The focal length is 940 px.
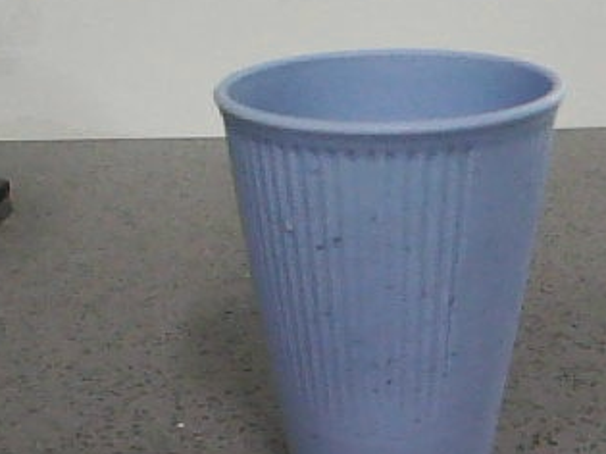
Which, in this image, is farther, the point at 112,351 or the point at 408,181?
the point at 112,351

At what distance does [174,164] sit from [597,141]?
0.776ft

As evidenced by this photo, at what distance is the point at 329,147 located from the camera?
0.19m

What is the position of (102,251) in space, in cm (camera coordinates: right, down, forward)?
(-8.7, 1.1, 41.3)

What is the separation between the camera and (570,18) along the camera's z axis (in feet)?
1.74

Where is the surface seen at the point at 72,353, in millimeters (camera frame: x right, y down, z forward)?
(-79, 43, 325)

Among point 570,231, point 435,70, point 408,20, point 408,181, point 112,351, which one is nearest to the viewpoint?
point 408,181

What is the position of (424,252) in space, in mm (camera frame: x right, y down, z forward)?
(26, 6, 200)

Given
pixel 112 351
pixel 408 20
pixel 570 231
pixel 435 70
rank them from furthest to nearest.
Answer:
1. pixel 408 20
2. pixel 570 231
3. pixel 112 351
4. pixel 435 70

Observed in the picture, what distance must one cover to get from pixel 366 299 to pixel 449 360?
2.6cm

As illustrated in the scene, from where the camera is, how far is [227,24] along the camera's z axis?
1.789 ft

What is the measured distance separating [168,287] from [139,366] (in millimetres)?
65

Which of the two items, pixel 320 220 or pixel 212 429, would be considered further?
pixel 212 429

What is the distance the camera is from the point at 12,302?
0.37m

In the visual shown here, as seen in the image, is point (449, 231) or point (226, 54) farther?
point (226, 54)

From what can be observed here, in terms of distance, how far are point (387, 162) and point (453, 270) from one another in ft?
0.10

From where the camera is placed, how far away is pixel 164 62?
0.56 meters

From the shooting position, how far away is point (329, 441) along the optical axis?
0.23 metres

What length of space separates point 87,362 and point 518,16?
1.085 ft

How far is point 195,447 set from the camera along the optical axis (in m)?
0.27

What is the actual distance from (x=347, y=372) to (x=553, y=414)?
0.09 meters

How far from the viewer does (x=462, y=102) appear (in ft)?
0.83

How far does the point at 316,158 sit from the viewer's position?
195mm
